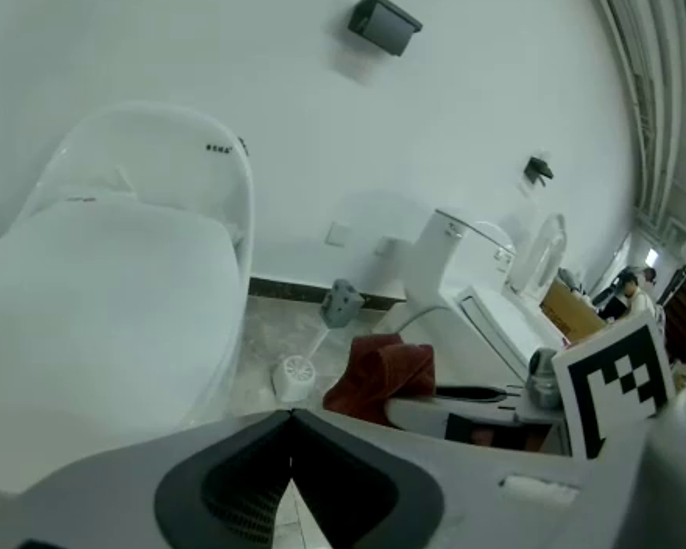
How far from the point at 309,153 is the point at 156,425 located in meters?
0.786

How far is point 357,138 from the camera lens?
29.55 inches

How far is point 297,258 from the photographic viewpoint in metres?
0.919

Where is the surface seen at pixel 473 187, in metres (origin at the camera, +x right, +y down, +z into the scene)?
(0.623, -0.407, 1.062)

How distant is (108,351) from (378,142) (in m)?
0.901

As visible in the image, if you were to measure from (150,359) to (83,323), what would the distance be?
78 millimetres

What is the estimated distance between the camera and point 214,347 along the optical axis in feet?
0.656

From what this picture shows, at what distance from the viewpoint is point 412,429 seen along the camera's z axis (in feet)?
0.506

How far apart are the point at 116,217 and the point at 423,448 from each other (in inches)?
16.87

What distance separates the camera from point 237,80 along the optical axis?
1.691 feet

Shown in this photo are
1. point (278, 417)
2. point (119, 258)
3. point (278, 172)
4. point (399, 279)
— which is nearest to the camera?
point (278, 417)

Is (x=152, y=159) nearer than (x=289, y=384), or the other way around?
(x=152, y=159)

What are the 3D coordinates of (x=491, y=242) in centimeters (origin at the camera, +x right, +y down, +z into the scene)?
(54.6, -11.9, 82.5)

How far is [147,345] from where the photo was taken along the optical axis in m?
0.158

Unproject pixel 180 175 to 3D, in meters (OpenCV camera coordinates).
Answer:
(-0.287, -0.188, 0.348)

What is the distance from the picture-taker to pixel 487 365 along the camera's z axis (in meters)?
0.588

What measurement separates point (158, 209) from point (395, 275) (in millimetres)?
1039

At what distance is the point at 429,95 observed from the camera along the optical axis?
0.748 metres

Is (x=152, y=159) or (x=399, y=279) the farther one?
(x=399, y=279)

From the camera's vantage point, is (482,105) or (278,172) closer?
(278,172)

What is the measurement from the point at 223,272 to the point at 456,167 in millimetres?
1045

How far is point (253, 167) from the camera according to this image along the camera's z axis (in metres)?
0.672

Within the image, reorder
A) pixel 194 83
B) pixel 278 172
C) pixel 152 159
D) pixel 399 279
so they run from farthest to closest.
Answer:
1. pixel 399 279
2. pixel 278 172
3. pixel 194 83
4. pixel 152 159
